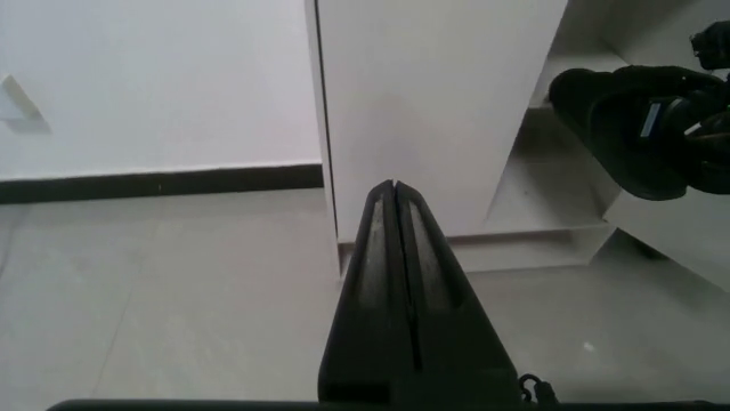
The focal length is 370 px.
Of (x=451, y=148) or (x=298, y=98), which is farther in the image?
(x=298, y=98)

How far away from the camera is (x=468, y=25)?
0.32 m

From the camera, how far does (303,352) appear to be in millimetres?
565

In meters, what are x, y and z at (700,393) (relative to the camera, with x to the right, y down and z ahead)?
(0.496, 0.270, 0.538)

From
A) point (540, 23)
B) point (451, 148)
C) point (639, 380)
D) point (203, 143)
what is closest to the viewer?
point (540, 23)

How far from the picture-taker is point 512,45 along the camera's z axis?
1.115 feet

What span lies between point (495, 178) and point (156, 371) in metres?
0.55

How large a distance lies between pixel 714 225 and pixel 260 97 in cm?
65.1

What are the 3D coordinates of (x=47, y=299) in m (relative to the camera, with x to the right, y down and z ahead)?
(-0.528, 0.151, 0.616)

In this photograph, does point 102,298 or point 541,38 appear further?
point 102,298

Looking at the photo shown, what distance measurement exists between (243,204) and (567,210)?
1.898 feet

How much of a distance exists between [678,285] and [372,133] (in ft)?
2.10

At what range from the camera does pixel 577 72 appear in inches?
15.97

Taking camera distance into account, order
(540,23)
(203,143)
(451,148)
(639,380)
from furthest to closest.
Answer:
(203,143)
(639,380)
(451,148)
(540,23)

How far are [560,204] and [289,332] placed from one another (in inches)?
18.74

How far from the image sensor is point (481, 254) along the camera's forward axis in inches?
25.81

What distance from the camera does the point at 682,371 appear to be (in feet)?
1.83

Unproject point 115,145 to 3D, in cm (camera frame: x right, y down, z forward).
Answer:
(-44.1, -11.4, 65.8)

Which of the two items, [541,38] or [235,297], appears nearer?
[541,38]

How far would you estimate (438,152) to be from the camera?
1.406 ft

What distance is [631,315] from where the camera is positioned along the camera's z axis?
0.61 metres

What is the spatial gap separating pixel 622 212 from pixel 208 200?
0.72 meters

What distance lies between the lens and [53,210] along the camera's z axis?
0.72 metres
